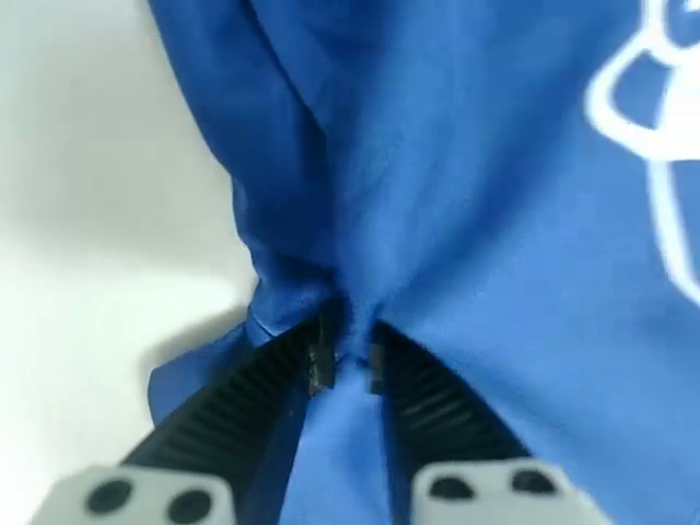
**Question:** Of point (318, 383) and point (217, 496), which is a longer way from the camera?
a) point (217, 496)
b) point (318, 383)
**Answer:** b)

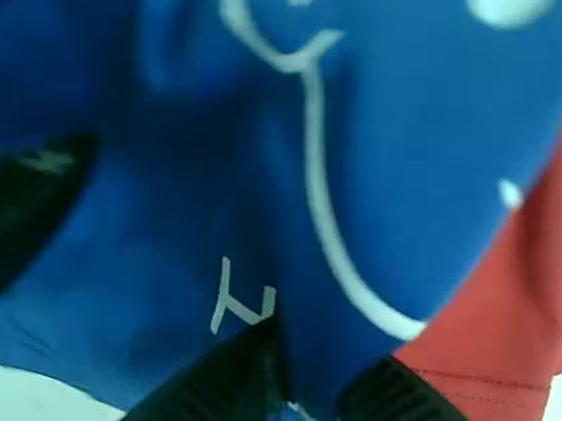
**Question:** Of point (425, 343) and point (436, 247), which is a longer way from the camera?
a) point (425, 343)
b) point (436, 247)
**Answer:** a)

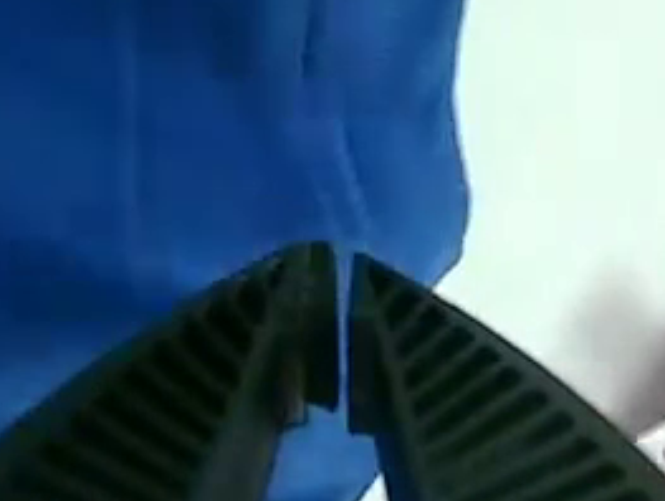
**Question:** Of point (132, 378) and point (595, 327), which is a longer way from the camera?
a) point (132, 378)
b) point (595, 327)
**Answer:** b)

